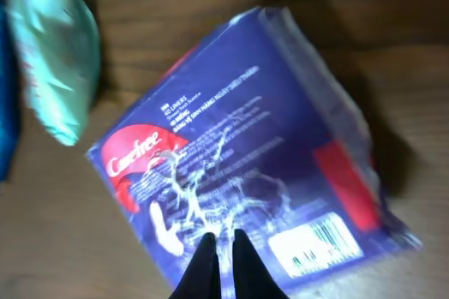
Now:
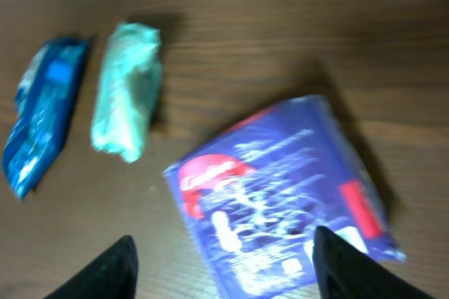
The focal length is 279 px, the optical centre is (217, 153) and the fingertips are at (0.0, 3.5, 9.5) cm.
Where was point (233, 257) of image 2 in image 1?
[180, 262]
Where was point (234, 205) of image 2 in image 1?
[168, 193]
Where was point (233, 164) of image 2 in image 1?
[160, 135]
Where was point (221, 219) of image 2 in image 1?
[157, 214]
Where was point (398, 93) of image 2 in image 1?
out of view
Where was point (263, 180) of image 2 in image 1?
[200, 155]
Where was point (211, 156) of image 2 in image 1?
[133, 127]
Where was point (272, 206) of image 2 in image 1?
[215, 193]
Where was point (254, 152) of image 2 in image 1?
[185, 115]
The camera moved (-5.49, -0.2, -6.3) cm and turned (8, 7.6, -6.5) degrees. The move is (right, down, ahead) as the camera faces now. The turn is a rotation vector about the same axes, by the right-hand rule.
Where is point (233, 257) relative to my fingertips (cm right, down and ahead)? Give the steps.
Same point in image 1: (180, 262)
Lens distortion: small
With the camera's turn undone = (180, 262) rotated by (-8, -7.6, 6.5) degrees = (122, 306)
Shift in x = 122 - 233 = -111 px
Pixels from centre = 122 - 217 = -95 px
Depth = (focal length · move right - pixels from centre · move ahead) / shift = (279 · (-5.49) - (-95) · (-6.3)) / (-111) = (-1531.71 - 598.5) / (-111) = -2130.21 / (-111) = 19.2 cm
Right of the camera = (x - centre x) · depth / focal length = (233 - 217) · 19.2 / 279 = 1.1 cm
Down from the camera = (y - centre y) · depth / focal length = (257 - 153) · 19.2 / 279 = 7.2 cm
Offset = (right, down, depth) - fingertips = (1.1, 7.2, 19.2) - (0.0, 3.5, 9.5) = (1.1, 3.7, 9.7) cm
Would the fingertips close on that exact spot? no
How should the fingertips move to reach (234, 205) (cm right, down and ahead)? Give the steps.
Same point in image 1: (168, 193)
Lens distortion: small
With the camera's turn undone = (168, 193) rotated by (-8, -7.6, 6.5) degrees = (120, 227)
Shift in x = 120 - 234 = -114 px
Pixels from centre = 120 - 217 = -97 px
Depth = (focal length · move right - pixels from centre · move ahead) / shift = (279 · (-5.49) - (-97) · (-6.3)) / (-114) = (-1531.71 - 611.1) / (-114) = -2142.81 / (-114) = 18.8 cm
Right of the camera = (x - centre x) · depth / focal length = (234 - 217) · 18.8 / 279 = 1.1 cm
Down from the camera = (y - centre y) · depth / focal length = (205 - 153) · 18.8 / 279 = 3.5 cm
Offset = (right, down, depth) - fingertips = (1.1, 3.5, 18.8) - (0.0, 3.5, 9.5) = (1.1, 0.0, 9.3) cm
Would the fingertips close on that exact spot? no
